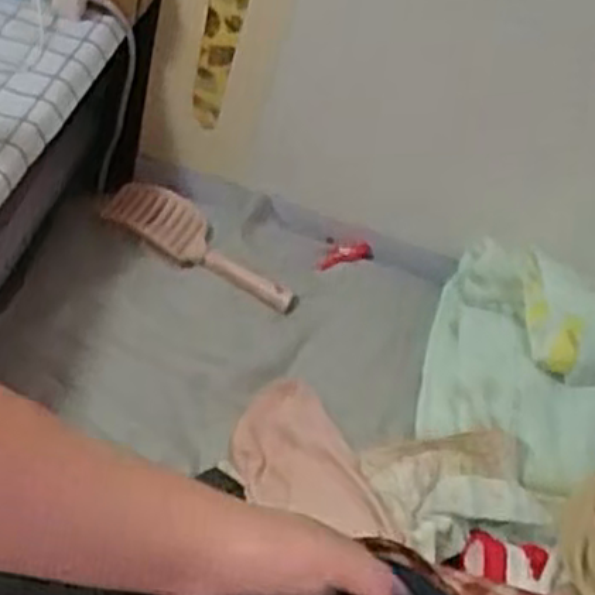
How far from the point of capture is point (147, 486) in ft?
1.434

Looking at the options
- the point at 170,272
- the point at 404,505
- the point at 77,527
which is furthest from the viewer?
the point at 170,272

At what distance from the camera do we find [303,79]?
1100 mm

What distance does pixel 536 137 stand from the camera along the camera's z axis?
1.083 meters

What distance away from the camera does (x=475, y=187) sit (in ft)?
3.739

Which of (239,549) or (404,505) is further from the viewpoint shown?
(404,505)

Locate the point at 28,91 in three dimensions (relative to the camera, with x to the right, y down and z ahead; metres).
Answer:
(-0.242, -0.187, 0.890)

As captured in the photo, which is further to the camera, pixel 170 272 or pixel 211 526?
pixel 170 272

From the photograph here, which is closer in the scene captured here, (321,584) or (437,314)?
(321,584)

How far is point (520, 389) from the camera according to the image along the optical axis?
1.072 m

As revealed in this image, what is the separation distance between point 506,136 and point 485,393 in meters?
0.273

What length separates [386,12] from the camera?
1018 millimetres

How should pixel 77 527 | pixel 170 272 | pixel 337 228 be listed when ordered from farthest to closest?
pixel 337 228 > pixel 170 272 > pixel 77 527

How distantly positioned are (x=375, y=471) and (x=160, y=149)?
445 millimetres

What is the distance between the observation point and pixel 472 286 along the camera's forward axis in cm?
107.1

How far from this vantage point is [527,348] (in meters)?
1.092

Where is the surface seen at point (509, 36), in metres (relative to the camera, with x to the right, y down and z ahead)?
(0.208, -0.259, 1.012)

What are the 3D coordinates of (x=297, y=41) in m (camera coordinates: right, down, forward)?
(0.000, -0.270, 1.063)

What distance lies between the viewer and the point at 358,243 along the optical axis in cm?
116.6

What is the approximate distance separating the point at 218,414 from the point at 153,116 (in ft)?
1.164

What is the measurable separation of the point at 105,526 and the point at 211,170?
79.2 cm

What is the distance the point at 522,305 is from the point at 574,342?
100 millimetres

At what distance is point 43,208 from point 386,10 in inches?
17.03
